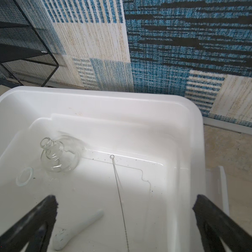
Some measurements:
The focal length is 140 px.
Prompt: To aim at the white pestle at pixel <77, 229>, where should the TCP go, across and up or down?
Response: Left: 9.1 cm, down: 20.1 cm.

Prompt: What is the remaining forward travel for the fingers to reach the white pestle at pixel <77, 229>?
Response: 9.6 cm.

